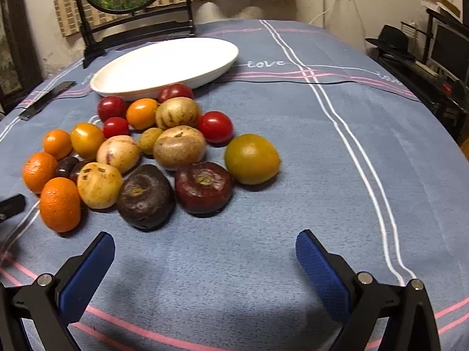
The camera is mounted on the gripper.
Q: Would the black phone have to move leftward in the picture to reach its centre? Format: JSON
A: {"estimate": "no"}
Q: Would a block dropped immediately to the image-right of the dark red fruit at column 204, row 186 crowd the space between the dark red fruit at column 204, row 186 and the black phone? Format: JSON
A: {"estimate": "no"}
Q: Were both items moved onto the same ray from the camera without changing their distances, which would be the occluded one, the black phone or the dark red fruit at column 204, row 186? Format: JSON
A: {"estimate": "the black phone"}
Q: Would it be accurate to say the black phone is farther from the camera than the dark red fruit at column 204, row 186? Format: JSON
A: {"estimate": "yes"}
